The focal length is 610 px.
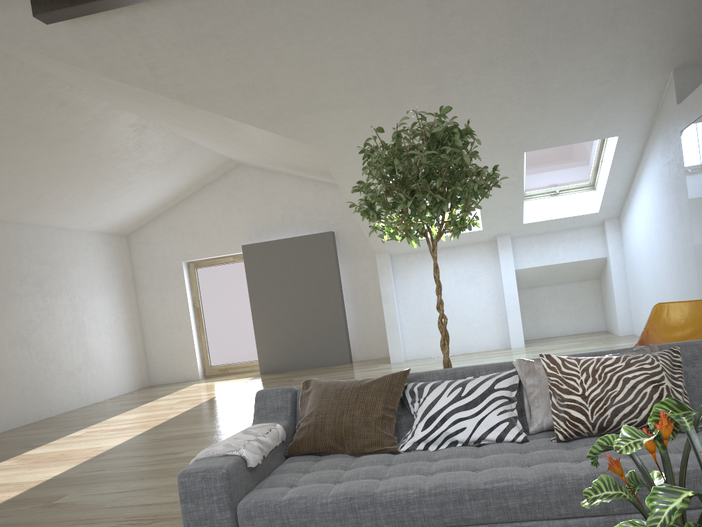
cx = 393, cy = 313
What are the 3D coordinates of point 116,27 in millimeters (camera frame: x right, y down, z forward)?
(-2248, -2327, 4951)

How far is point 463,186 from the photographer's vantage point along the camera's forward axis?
10.3 feet

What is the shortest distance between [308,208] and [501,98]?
511 centimetres

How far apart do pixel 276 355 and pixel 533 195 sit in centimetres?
497

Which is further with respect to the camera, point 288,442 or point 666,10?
point 666,10

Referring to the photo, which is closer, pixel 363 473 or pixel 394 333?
pixel 363 473

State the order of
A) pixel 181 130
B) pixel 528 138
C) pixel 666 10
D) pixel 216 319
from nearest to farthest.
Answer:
pixel 666 10, pixel 528 138, pixel 181 130, pixel 216 319

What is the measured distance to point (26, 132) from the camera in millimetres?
6696

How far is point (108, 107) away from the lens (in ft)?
23.2

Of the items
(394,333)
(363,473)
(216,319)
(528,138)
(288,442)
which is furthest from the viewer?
(216,319)

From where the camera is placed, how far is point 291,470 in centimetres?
253

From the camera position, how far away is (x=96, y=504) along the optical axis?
12.8 ft

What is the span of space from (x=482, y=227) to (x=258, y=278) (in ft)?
13.1

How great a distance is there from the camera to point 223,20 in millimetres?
4955

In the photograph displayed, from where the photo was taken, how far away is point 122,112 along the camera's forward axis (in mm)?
7303

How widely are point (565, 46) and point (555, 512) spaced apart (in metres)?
4.76

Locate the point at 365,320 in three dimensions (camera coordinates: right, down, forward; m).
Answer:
(-0.47, 0.10, 10.49)

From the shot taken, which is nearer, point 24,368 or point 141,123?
point 141,123

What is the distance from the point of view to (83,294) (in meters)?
9.67

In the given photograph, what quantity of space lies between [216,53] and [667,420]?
17.1ft

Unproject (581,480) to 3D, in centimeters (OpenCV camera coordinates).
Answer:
(62, 55, 199)

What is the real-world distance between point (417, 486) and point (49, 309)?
8.51m

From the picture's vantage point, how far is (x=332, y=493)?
7.09ft
